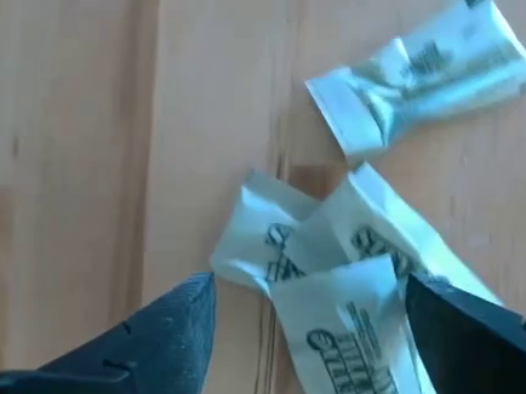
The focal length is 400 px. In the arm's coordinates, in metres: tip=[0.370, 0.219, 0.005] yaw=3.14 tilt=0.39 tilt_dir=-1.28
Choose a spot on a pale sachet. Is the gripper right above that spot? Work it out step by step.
Pale sachet: pixel (250, 262)
Spot straight below the gripper: (315, 285)
Offset right in the picture ≈ -0.020 m
Offset up in the picture ≈ 0.006 m
Picture right, in the arm's axes = (cos(yaw), sin(yaw)) = (cos(3.14), sin(3.14)) = (-1.000, 0.002)
Picture up, in the arm's axes = (-sin(yaw), cos(yaw)) = (-0.002, -1.000)
Move = offset right * picture right + offset up * picture up = -0.020 * (-1.000, 0.002) + 0.006 * (-0.002, -1.000) = (0.020, -0.006) m
Target = tip + move = (0.370, 0.219) + (0.020, -0.006) = (0.390, 0.213) m
Length of the move = sqrt(0.020^2 + (-0.006)^2) = 0.021 m
Lined up (within 0.02 m)? 0.021 >= 0.02, so no
